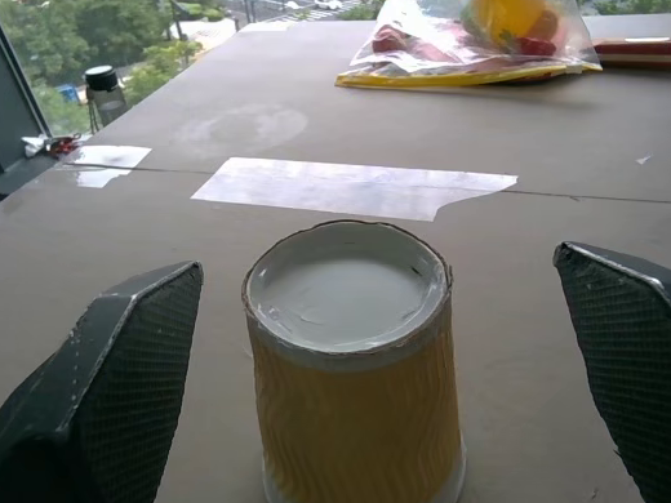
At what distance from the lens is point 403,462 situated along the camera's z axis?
141 mm

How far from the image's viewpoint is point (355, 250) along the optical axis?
147 mm

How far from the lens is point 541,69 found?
0.43 meters

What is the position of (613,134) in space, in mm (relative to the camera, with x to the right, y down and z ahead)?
(203, -85, 368)

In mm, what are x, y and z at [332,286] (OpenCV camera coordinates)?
(-1, 9, 136)

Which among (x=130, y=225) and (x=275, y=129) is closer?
(x=130, y=225)

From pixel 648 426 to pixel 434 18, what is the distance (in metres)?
0.54

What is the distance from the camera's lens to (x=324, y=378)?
0.405 feet

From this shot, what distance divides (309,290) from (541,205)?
0.708 ft

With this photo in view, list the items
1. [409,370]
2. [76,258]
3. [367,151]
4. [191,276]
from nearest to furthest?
[191,276]
[409,370]
[76,258]
[367,151]

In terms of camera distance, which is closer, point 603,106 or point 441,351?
point 441,351

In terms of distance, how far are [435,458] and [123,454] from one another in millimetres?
106

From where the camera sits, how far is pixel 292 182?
1.186 feet

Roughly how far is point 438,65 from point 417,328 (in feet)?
1.34

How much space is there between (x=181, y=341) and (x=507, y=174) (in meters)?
0.29

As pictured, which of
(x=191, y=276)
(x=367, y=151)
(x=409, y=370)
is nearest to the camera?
(x=191, y=276)

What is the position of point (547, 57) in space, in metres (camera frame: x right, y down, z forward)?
(0.187, -0.172, 0.445)

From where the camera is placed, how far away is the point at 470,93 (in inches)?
18.09

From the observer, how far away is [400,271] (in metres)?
0.14

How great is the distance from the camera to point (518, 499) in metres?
0.17

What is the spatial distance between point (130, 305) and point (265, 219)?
0.839ft

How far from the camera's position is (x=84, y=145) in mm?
445
